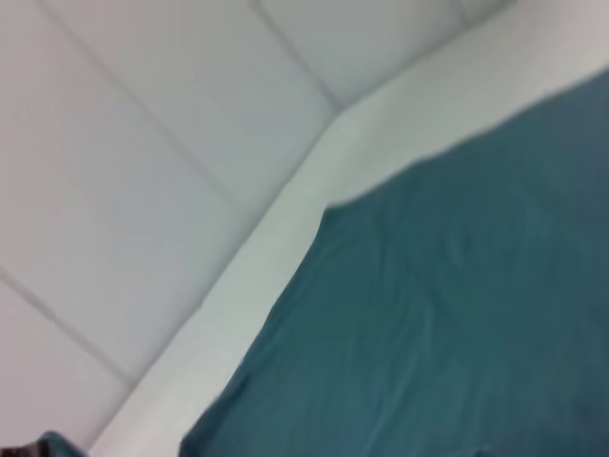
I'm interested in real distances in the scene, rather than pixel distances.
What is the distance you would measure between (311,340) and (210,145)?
2.099 feet

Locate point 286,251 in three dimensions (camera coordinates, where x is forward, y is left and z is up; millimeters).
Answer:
(900, 36, -33)

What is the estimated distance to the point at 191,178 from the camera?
3.653ft

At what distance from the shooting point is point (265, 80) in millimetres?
1255

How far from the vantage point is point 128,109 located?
3.478 ft

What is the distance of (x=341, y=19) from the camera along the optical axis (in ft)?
3.867

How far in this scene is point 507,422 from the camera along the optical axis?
35.4cm

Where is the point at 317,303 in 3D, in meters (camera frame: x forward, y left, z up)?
(0.674, -0.009, -0.085)

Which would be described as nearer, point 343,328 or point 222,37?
point 343,328

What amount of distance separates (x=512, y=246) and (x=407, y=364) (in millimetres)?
130

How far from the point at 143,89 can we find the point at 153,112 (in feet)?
0.148

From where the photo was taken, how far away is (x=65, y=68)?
1.001 metres

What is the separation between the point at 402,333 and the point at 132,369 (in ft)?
2.077

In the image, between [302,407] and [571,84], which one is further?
[571,84]

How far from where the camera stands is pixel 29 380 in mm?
891

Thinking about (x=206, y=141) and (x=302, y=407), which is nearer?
(x=302, y=407)

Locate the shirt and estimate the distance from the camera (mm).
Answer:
(457, 314), 463 mm

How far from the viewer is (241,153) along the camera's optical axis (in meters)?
1.191
